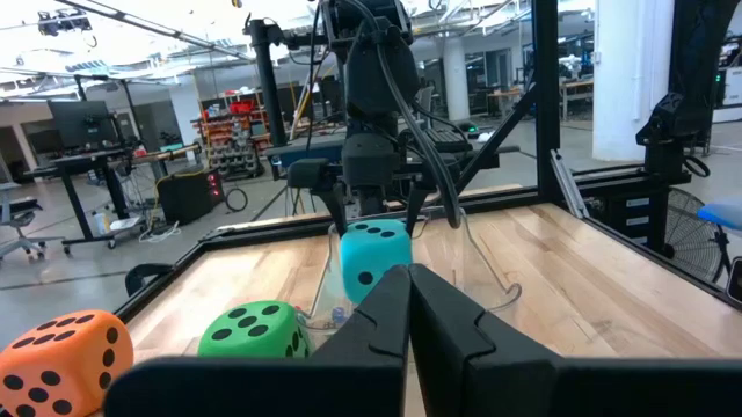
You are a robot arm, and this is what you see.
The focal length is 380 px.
### If this photo were flipped left to right, which half would the bright green die @ (256, 330) appear in, left or right? Return JSON.
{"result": "right"}

### If a flashlight at the bright green die @ (256, 330) were aimed straight at the teal die @ (375, 241), which way across the photo would its beam point, left or right? Return JSON.
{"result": "right"}

### If a banner gradually covered the image from the top down, which of the teal die @ (375, 241) or the bright green die @ (256, 330) would be hidden first? Return JSON.
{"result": "the teal die"}

